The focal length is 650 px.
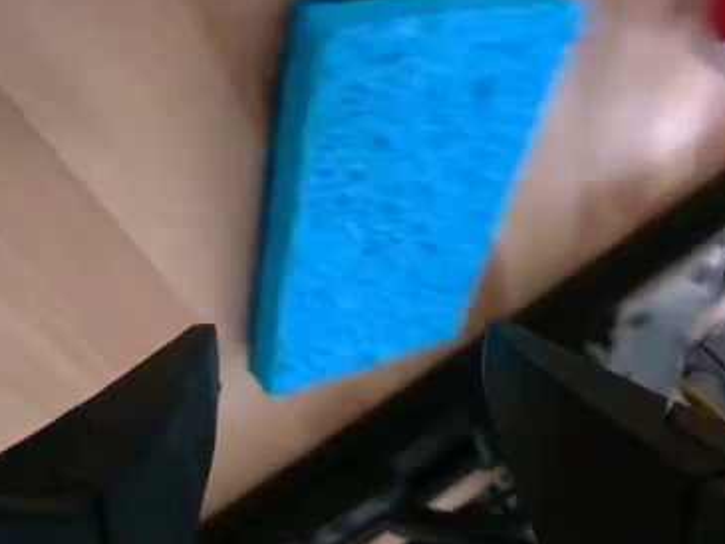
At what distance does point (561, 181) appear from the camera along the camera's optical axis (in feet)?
0.651

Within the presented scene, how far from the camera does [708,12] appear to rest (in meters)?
0.180

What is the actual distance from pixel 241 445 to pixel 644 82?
16.1 cm

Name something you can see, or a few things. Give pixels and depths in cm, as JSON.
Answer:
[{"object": "sponge", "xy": [400, 175], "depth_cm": 14.1}]

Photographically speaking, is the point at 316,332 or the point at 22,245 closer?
the point at 22,245

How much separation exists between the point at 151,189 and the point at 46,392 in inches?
2.28

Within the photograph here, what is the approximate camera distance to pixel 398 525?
0.872ft

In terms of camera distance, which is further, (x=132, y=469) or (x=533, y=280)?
(x=533, y=280)

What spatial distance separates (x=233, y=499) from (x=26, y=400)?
0.101 metres

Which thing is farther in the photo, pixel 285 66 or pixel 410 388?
pixel 410 388

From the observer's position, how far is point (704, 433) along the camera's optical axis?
71 millimetres

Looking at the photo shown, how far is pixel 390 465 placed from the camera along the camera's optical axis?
241mm

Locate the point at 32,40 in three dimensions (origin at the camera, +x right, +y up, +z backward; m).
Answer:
(-0.051, 0.035, -0.093)

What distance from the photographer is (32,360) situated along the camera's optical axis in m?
0.135

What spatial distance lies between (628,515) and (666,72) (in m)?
0.155

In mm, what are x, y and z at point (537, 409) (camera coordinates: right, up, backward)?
(23, -19, -90)

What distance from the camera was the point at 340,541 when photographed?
0.815ft

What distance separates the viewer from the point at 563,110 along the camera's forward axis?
0.176m
